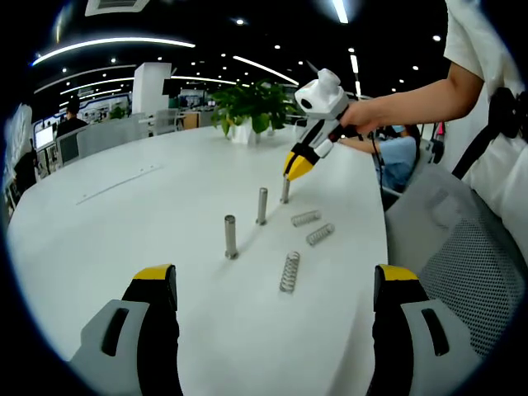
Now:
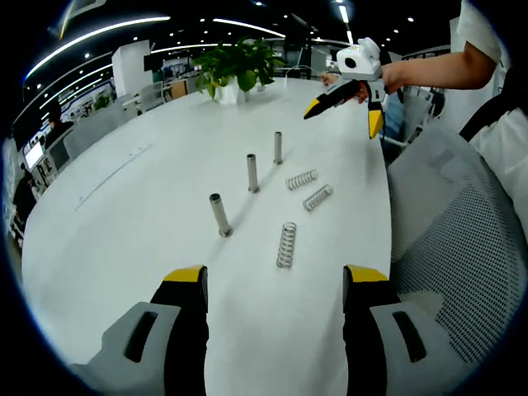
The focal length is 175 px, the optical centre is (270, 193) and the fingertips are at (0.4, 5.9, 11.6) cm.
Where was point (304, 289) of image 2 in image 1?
[305, 313]
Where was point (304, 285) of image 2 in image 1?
[304, 310]
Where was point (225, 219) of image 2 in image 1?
[234, 242]
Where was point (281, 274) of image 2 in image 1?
[284, 297]
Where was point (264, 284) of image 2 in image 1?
[266, 305]
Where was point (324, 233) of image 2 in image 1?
[325, 265]
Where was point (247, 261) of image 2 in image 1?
[250, 282]
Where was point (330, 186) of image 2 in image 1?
[332, 225]
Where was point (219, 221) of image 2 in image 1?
[228, 242]
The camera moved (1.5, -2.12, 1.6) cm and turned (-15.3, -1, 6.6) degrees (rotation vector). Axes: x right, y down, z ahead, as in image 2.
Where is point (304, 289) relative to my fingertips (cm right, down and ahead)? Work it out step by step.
Same point in image 1: (305, 313)
Lens distortion: too large to triangulate
Estimated depth ≈ 15.0 cm
Right of the camera ≈ 3.3 cm
Down from the camera ≈ 9.4 cm
Offset = (right, down, depth) - fingertips = (3.3, 9.4, 15.0) - (0.4, 5.9, 11.6) = (2.9, 3.5, 3.4) cm
If I closed now, would that point be between the fingertips? no
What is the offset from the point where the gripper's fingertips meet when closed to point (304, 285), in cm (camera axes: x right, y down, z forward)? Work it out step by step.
Same point in image 1: (304, 310)
Lens distortion: too large to triangulate
Estimated depth ≈ 15.3 cm
Right of the camera ≈ 3.3 cm
Down from the camera ≈ 9.1 cm
Offset = (right, down, depth) - fingertips = (3.3, 9.1, 15.3) - (0.4, 5.9, 11.6) = (2.9, 3.2, 3.7) cm
If I closed now, would that point be between the fingertips? no
